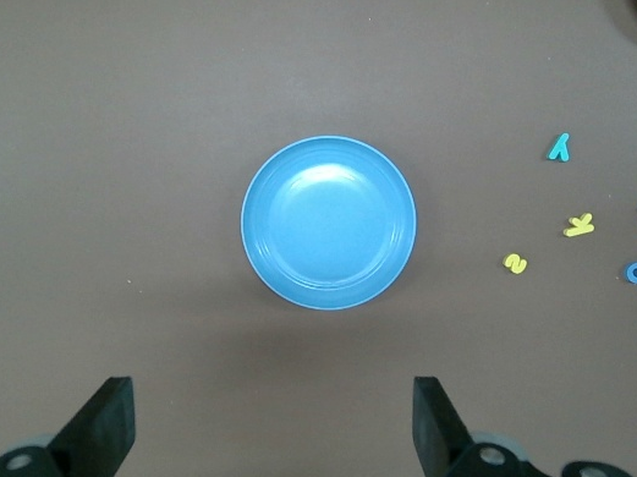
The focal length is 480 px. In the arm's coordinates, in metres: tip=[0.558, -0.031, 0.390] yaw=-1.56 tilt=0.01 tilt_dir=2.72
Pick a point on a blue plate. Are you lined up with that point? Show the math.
Blue plate: at (328, 221)
Where the gripper would land: (297, 229)
Error right in the image ≈ 0.035 m
Error up in the image ≈ 0.008 m
Image right, in the arm's axes = (cos(yaw), sin(yaw)) = (cos(-1.56), sin(-1.56)) = (0.011, -1.000)
Image up, in the arm's axes = (-sin(yaw), cos(yaw)) = (1.000, 0.011)
Move = error right × image right + error up × image up = 0.035 × (0.011, -1.000) + 0.008 × (1.000, 0.011) = (0.008, -0.035) m
New position = tip + move = (0.558, -0.031) + (0.008, -0.035) = (0.566, -0.066) m
Distance to move = √(0.008² + (-0.035)²) = 0.036 m
Lined up (within 0.02 m)? 0.036 ≥ 0.02, so no
